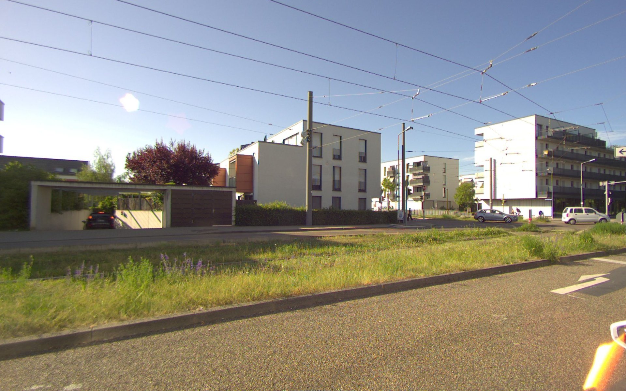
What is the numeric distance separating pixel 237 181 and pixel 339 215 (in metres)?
8.98

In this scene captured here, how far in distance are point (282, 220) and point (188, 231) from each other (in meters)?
7.72

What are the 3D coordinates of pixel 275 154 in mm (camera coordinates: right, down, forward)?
(-3459, -3590, 27669)

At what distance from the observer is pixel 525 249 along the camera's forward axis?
849 centimetres

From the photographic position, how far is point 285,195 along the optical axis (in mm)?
28162

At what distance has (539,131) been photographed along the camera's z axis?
178ft

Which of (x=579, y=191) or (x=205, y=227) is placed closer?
(x=205, y=227)

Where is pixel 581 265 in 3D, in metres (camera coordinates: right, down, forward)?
(6.41, 1.56, 7.72)

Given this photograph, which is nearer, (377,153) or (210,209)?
(210,209)

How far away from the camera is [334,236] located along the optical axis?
47.6 ft

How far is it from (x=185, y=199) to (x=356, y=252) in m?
14.4

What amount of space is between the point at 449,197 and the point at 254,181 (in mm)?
64692

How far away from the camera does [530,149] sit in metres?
53.1

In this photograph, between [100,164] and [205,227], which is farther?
[100,164]

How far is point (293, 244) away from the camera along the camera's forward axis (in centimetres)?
1041

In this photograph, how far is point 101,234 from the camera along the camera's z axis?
15.0 m

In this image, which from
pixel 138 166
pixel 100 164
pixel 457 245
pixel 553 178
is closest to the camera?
pixel 457 245

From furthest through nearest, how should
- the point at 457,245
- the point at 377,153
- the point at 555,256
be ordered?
the point at 377,153 → the point at 457,245 → the point at 555,256

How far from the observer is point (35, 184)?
1708 cm

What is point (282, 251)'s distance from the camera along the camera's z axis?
9719 millimetres

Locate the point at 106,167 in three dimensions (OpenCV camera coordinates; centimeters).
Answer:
(-3264, -459, 5021)

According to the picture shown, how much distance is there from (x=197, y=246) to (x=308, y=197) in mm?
14313

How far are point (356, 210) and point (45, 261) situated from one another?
22052 mm
